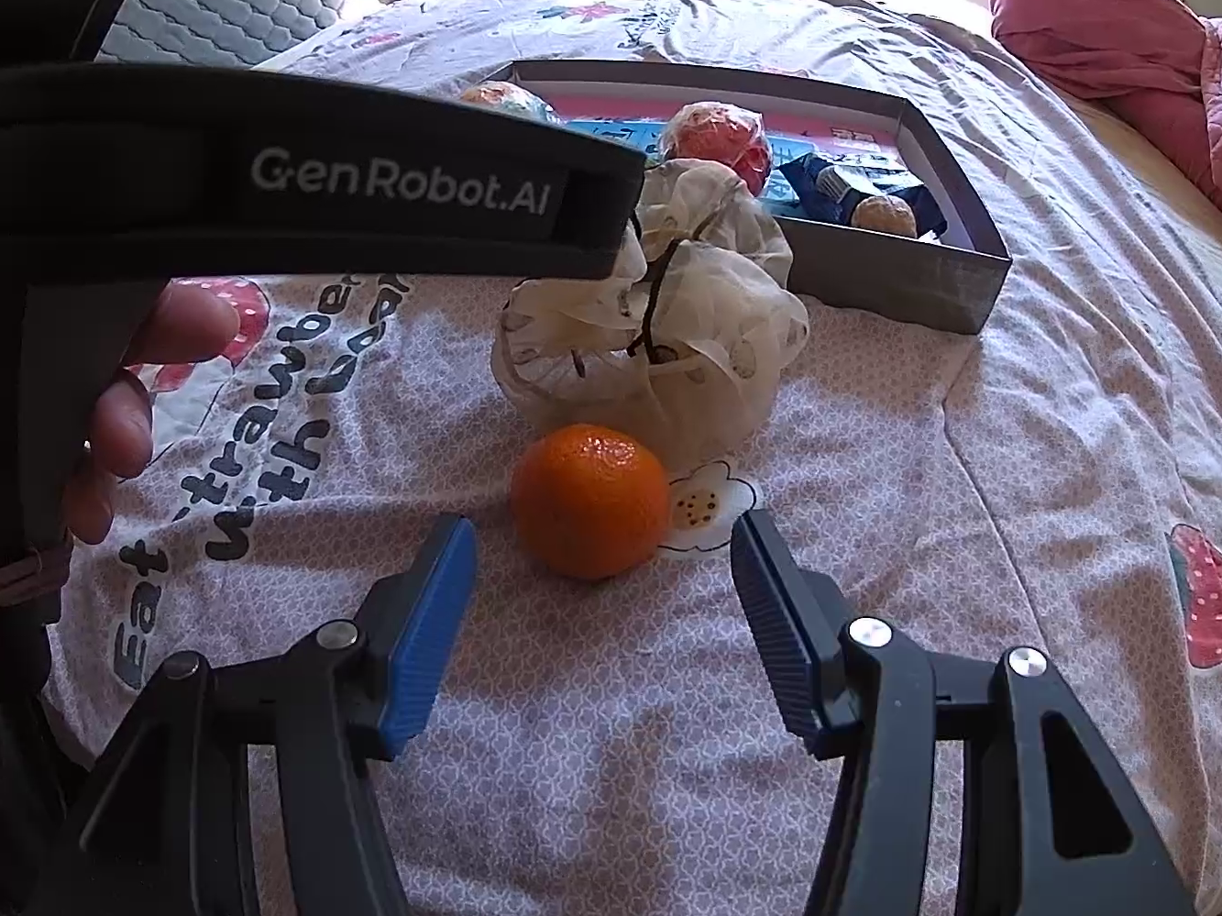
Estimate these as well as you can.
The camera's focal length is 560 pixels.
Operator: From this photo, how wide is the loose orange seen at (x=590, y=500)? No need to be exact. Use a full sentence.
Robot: The breadth of the loose orange seen at (x=590, y=500) is about 4 cm.
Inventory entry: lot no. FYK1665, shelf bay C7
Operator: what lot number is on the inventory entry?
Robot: The lot number is FYK1665.
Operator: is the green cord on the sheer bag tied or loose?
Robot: The cord on the sheer bag is black, not green, and it looks tied around the neck.
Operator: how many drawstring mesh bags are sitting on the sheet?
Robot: There is one drawstring mesh bag on the sheet.
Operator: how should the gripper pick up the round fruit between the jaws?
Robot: Close gently on both sides, don't squeeze hard
